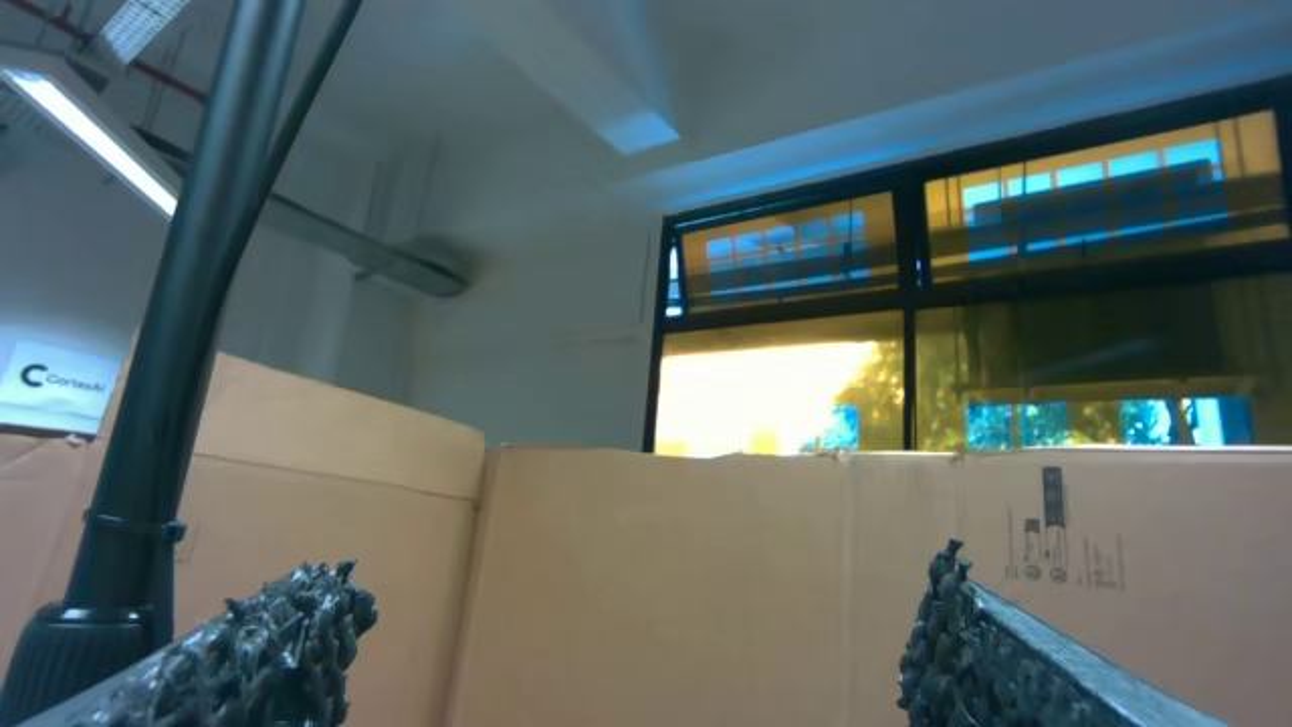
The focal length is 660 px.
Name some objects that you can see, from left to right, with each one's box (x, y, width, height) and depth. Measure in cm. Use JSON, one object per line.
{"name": "white sign", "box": [0, 341, 119, 93], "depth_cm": 302.7}
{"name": "fluorescent ceiling light", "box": [0, 46, 178, 170], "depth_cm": 203.4}
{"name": "brown cardboard box", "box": [0, 355, 484, 372], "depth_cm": 100.4}
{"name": "black metal pole", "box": [0, 0, 303, 725], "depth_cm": 16.5}
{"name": "metal duct pipe", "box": [135, 129, 335, 168], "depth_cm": 380.1}
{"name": "brown cardboard box", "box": [450, 448, 842, 279], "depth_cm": 102.6}
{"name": "black framed window", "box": [644, 79, 648, 377], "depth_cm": 229.7}

